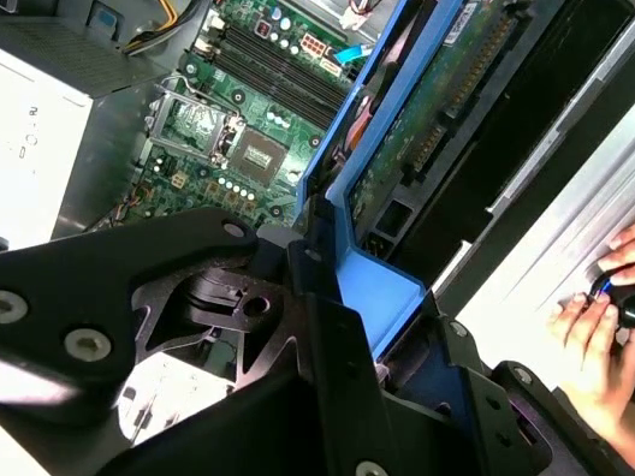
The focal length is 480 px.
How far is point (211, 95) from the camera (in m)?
0.398
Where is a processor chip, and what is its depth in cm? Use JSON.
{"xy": [259, 155], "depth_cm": 42.0}
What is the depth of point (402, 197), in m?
0.131
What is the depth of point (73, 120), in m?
0.275
